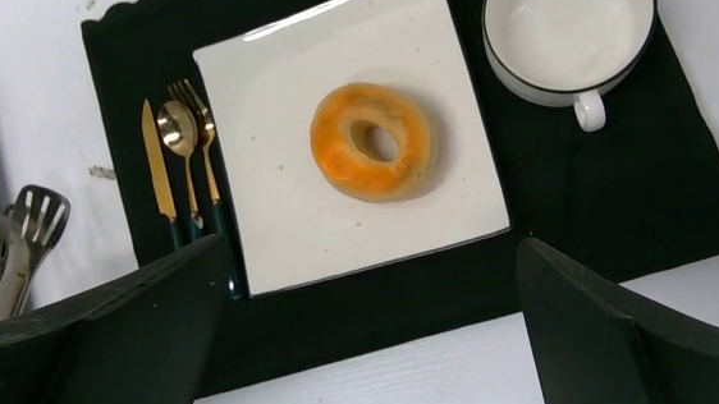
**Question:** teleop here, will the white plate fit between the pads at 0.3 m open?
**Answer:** yes

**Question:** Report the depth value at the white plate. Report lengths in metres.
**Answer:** 0.399

